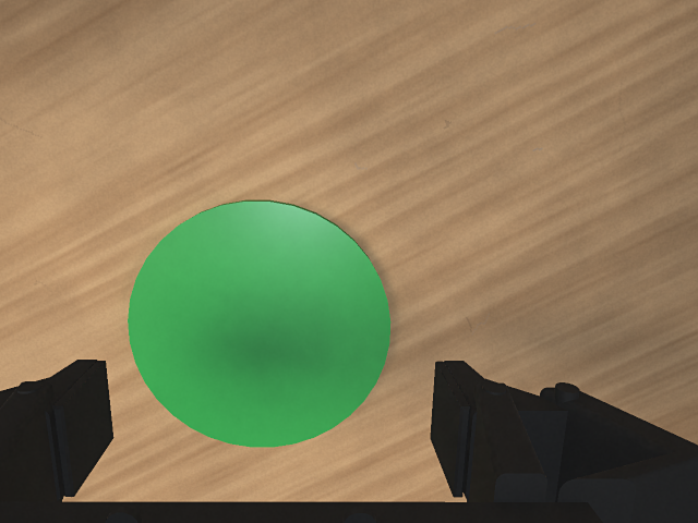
dist the coaster seen at <259, 324> to the spot at pixel <74, 165>? -> 0.08 m
If I drew a straight line from the spot at pixel <680, 264> to the spot at pixel <471, 213>, how long would it be? -> 0.07 m
Quick check: how far is the spot at pixel <125, 489> from the spot at pixel <322, 217>? -> 0.13 m
What's the range from the camera to the coaster seen at <259, 324>? -> 0.16 m
what's the real distance the spot at pixel <260, 64> to the spot at pixel <672, 332> -> 0.16 m
